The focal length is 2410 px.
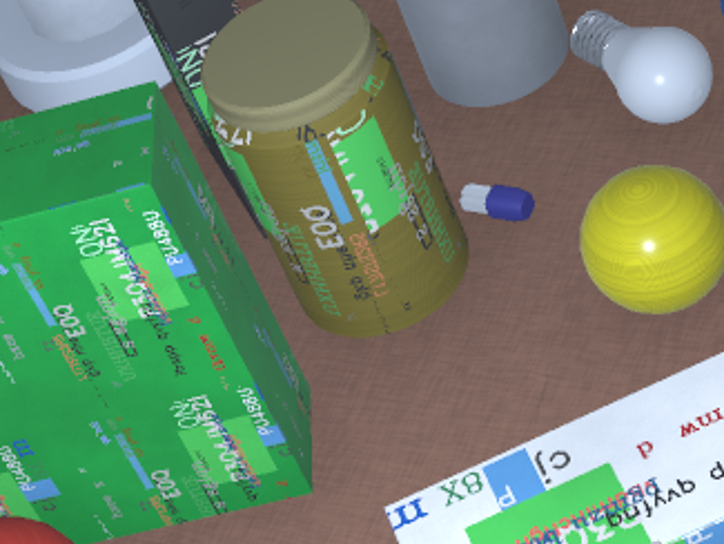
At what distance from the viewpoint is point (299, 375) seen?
1.116 metres

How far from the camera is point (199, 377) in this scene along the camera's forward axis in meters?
1.029

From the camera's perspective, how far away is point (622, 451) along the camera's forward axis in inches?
38.80

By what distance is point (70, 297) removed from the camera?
39.05 inches

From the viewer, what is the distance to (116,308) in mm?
997

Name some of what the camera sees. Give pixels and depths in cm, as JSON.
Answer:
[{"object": "ball", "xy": [656, 239], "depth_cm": 104.7}, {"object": "box", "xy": [633, 516], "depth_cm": 96.2}]

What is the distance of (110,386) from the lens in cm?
103.2

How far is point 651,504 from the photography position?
96.3 centimetres
